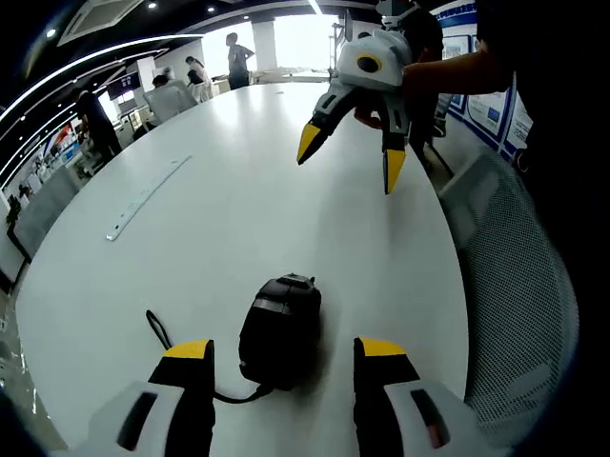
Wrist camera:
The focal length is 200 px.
measured depth of the surface at (284, 205): 0.30 metres.
the surface at (216, 187) observed depth: 0.34 metres.
farther from lens, the surface at (449, 133) or the surface at (438, 196): The surface at (449, 133).
the surface at (216, 187) / the surface at (284, 205) distance: 0.14 metres.
camera depth of the surface at (284, 224): 0.28 metres.
lens-to-surface at (309, 181) distance: 0.34 metres.
